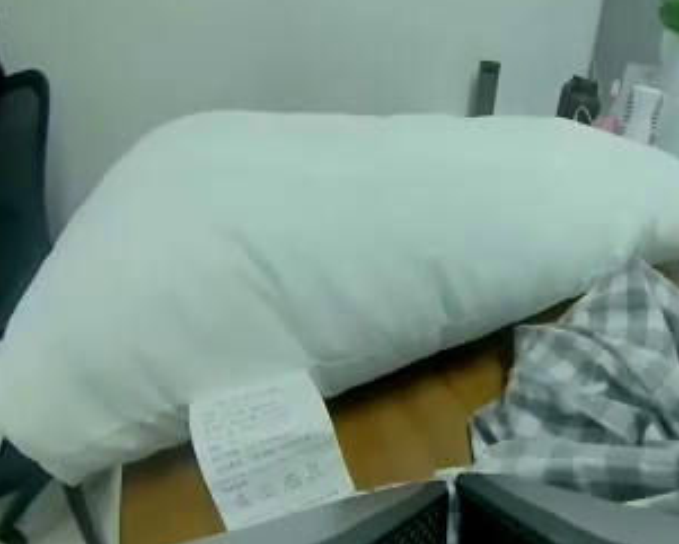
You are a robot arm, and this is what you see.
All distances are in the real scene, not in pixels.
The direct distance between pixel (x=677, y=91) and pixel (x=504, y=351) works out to 0.73 metres.
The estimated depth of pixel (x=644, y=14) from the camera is 0.72 metres.
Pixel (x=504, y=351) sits 0.20 metres from the camera.
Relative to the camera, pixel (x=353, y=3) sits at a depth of 0.81 metres.
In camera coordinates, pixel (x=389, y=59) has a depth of 0.91 metres.
